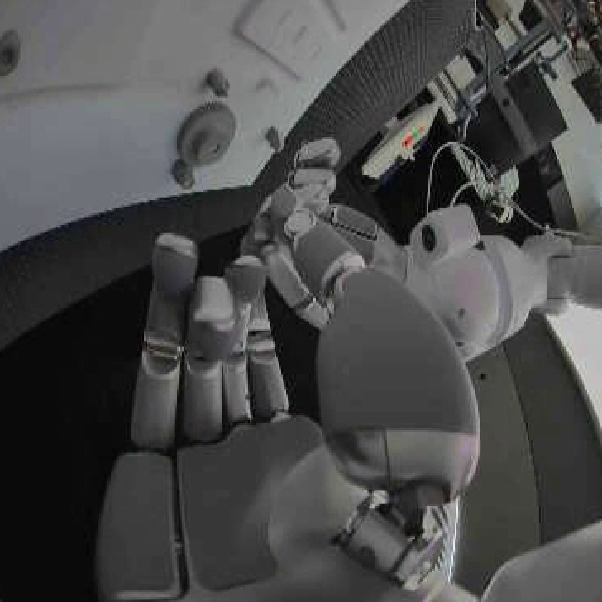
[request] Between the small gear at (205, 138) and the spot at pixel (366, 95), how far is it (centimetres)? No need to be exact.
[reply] The distance is about 32 cm.
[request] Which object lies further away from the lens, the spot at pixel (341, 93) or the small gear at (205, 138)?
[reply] It's the spot at pixel (341, 93).
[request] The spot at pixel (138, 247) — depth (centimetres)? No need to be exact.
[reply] The depth is 24 cm.
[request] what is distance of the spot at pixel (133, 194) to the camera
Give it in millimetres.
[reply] Maybe 166 mm.
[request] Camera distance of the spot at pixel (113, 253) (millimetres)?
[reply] About 207 mm.
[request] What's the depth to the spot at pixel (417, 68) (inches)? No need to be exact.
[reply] Looks like 13 in.
